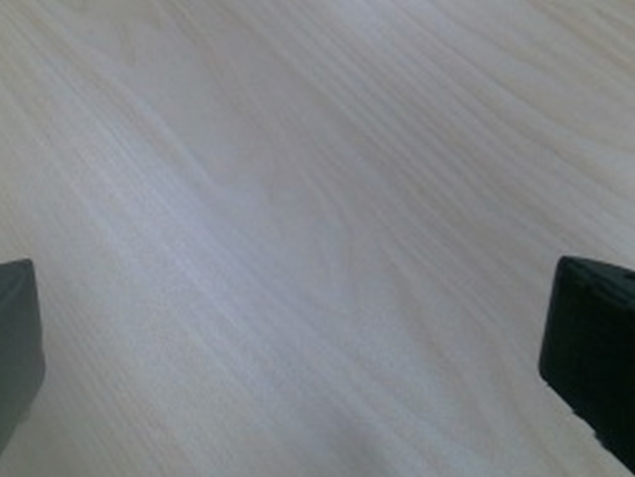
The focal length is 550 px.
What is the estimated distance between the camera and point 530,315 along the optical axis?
0.19 m

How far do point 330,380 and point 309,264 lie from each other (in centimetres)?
4.0

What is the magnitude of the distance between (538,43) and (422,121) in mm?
70

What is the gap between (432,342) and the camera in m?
0.18

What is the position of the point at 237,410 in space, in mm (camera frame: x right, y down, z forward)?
(-25, 53, 165)

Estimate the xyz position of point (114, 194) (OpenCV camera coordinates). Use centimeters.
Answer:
(-7.5, -1.6, 19.3)

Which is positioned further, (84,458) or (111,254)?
(111,254)

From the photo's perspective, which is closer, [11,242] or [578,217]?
[11,242]

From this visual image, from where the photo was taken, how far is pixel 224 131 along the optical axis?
0.692 ft

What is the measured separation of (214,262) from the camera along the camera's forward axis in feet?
0.61

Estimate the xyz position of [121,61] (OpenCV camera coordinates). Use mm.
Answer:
(-82, -75, 221)

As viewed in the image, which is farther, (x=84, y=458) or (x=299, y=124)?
(x=299, y=124)

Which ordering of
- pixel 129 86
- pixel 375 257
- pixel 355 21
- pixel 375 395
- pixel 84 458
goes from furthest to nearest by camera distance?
pixel 355 21
pixel 129 86
pixel 375 257
pixel 375 395
pixel 84 458

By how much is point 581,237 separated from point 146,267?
0.507 ft

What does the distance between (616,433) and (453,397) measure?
0.09 metres

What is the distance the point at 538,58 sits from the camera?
24.6cm

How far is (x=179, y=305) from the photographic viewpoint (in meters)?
0.18

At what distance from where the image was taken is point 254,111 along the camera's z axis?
217mm

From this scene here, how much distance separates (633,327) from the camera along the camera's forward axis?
3.28 inches

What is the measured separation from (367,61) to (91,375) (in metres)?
0.17

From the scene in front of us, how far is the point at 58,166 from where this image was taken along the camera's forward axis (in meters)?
0.20

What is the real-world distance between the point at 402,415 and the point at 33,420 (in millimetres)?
113

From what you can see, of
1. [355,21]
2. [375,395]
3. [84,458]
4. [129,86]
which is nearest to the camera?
[84,458]
